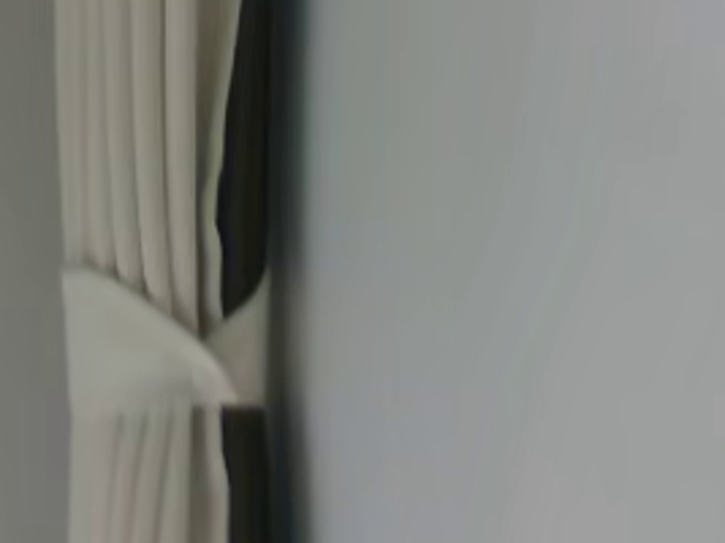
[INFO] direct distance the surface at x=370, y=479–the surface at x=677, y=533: 39.0 cm.
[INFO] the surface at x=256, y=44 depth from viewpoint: 117.2 cm.
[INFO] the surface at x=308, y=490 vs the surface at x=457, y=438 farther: The surface at x=308, y=490.
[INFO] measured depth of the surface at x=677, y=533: 69.4 cm.
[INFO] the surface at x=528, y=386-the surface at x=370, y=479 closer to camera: The surface at x=528, y=386.
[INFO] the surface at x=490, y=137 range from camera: 84.2 cm.
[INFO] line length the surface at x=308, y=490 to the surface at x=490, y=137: 43.5 cm.
